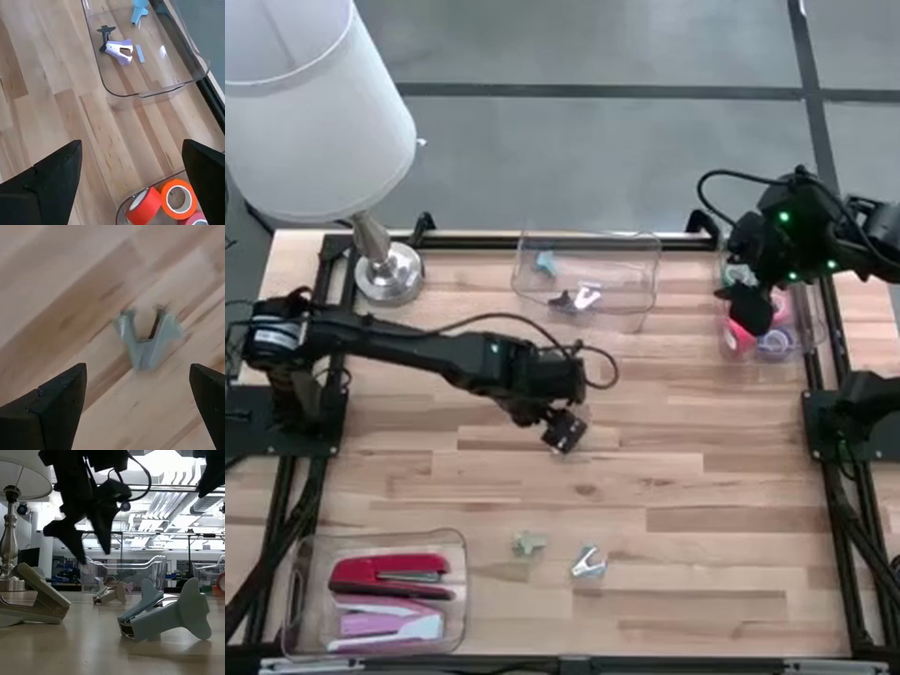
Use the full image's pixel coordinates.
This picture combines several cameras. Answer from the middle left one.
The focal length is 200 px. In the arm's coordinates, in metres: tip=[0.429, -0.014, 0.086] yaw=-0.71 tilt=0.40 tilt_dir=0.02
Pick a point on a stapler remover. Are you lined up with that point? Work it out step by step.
Stapler remover: at (147, 341)
Where the gripper would land: (106, 354)
Offset right in the image ≈ 0.031 m
Offset up in the image ≈ 0.013 m
Image right, in the arm's axes = (cos(yaw), sin(yaw)) = (cos(-0.71), sin(-0.71)) = (0.758, -0.652)
Image up, in the arm's axes = (-sin(yaw), cos(yaw)) = (0.652, 0.758)
Move = offset right × image right + offset up × image up = 0.031 × (0.758, -0.652) + 0.013 × (0.652, 0.758) = (0.032, -0.010) m
Goal = tip + move = (0.429, -0.014) + (0.032, -0.010) = (0.461, -0.024) m
Distance to move = √(0.032² + (-0.010)²) = 0.034 m
Lined up (within 0.02 m)? 0.034 ≥ 0.02, so no
